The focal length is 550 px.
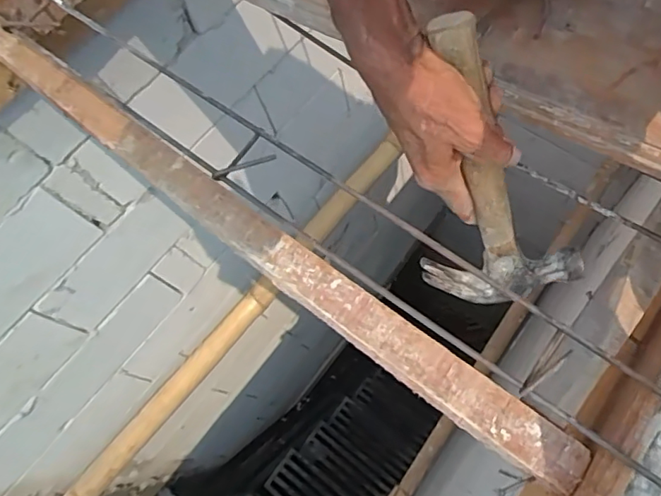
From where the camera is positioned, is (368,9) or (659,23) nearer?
(368,9)

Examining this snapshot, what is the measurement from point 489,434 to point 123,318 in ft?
3.648

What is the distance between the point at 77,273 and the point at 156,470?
1.247m

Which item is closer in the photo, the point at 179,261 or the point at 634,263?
the point at 634,263

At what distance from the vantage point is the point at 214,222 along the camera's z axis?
0.500 meters

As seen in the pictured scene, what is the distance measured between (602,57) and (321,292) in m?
0.310

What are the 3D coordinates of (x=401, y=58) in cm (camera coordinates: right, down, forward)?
(4.3, -11.3, 31.5)

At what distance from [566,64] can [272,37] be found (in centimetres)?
82.3

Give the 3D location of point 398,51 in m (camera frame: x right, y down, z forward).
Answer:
(0.041, -0.118, 0.315)

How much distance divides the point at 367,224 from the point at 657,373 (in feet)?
7.171

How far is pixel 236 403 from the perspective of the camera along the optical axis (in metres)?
2.497

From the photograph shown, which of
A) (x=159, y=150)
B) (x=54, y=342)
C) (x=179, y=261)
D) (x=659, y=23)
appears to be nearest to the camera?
(x=659, y=23)

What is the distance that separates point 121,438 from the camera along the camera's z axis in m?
1.545

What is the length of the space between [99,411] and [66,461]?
147mm

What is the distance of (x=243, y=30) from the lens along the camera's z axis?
3.502 ft

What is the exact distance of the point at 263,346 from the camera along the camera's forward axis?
2.288 m

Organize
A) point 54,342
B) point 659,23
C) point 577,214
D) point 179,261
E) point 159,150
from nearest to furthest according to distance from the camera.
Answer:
point 659,23, point 159,150, point 54,342, point 179,261, point 577,214

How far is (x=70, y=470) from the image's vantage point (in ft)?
5.154

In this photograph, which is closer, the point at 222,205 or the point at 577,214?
the point at 222,205

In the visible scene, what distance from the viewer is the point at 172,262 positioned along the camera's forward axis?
4.497 ft

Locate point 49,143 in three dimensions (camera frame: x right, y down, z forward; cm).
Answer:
(-42.5, -16.5, 89.5)

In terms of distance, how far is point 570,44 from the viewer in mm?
434

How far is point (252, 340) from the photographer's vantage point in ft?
7.103
